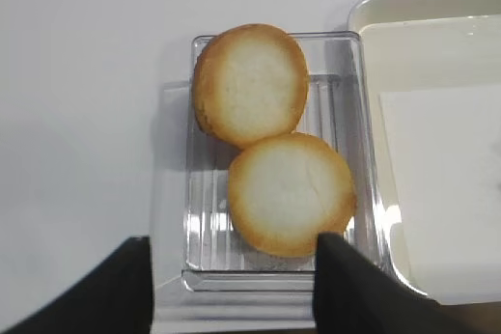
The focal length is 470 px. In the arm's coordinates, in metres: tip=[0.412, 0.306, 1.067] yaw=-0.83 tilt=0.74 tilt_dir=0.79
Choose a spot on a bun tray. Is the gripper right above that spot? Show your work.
Bun tray: pixel (209, 200)
Going straight down, the gripper lands at: (242, 332)
Offset right in the picture: about -0.024 m
Offset up in the picture: about 0.101 m
Picture right, in the arm's axes = (cos(yaw), sin(yaw)) = (cos(-0.83), sin(-0.83)) = (0.675, -0.738)
Picture up, in the arm's axes = (-sin(yaw), cos(yaw)) = (0.738, 0.675)
Move = offset right * picture right + offset up * picture up = -0.024 * (0.675, -0.738) + 0.101 * (0.738, 0.675) = (0.058, 0.086) m
Goal = tip + move = (0.412, 0.306) + (0.058, 0.086) = (0.470, 0.392) m
Distance to move = sqrt(0.058^2 + 0.086^2) = 0.104 m
Lined up (within 0.02 m)? 0.104 >= 0.02, so no
